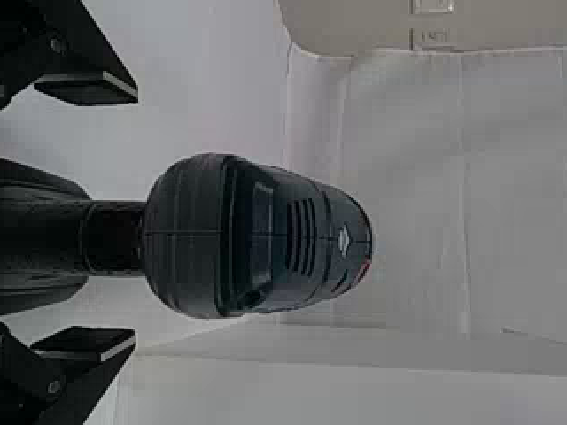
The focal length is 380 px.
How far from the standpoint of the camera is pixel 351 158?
0.897m

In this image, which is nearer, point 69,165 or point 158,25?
point 69,165

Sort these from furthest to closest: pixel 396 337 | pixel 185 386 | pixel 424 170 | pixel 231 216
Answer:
pixel 424 170 > pixel 396 337 > pixel 185 386 > pixel 231 216

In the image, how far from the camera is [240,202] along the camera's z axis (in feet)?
0.304

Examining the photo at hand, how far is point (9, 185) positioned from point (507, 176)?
907 mm

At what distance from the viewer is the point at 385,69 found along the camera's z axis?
933 millimetres

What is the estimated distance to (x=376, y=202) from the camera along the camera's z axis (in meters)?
0.863

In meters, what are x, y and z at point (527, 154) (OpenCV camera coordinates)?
(0.550, -0.130, 0.826)

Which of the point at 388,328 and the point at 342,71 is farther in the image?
the point at 342,71

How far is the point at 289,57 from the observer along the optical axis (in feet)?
3.042

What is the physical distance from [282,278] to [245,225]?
0.019 metres

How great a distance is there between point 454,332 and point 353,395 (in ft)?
2.045

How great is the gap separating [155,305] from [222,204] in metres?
0.273

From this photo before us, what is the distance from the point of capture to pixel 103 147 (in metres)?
0.273

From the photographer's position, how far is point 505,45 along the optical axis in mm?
934

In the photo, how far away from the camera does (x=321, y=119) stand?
932 millimetres

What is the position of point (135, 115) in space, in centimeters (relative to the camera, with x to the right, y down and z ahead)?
(-11.7, -7.7, 31.2)

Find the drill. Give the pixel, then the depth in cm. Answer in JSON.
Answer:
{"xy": [259, 238], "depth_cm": 9.3}
